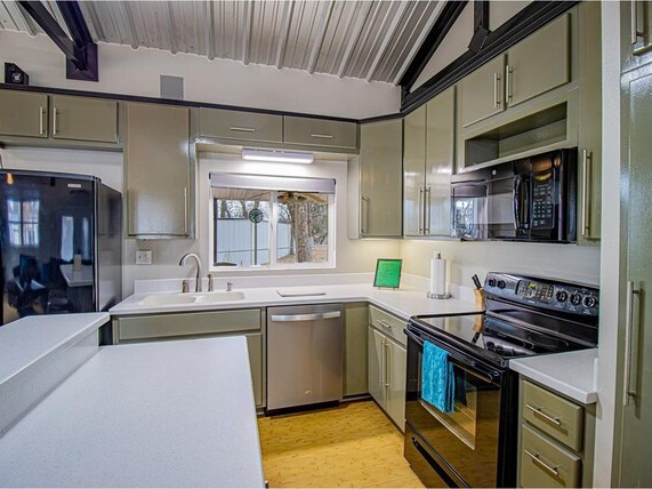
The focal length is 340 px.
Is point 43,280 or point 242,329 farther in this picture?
point 242,329

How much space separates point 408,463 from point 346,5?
314 centimetres

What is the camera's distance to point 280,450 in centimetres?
218

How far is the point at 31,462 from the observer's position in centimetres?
72

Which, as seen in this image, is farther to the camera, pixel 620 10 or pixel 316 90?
pixel 316 90

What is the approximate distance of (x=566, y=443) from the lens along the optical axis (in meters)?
1.17

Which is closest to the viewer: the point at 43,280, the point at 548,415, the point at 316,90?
the point at 548,415

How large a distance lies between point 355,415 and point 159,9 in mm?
3339

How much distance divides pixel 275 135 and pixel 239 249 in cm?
109

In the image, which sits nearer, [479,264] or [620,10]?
[620,10]

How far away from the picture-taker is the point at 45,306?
1988 mm

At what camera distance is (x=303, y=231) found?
3.31m

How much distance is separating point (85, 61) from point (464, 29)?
294 centimetres

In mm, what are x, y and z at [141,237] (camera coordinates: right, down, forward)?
(-1383, -55, 2505)

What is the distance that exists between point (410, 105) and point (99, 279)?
261cm

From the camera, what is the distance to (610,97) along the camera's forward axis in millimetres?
1089

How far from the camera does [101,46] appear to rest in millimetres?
2668

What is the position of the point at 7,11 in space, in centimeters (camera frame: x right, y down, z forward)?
(-227, -165, 237)

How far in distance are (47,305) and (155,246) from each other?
0.91 meters

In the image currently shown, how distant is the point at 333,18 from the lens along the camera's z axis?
2.60 metres

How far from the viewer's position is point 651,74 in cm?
97

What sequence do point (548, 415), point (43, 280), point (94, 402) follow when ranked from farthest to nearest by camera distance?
point (43, 280), point (548, 415), point (94, 402)

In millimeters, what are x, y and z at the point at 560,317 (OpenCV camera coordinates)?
(1157, 359, 1683)
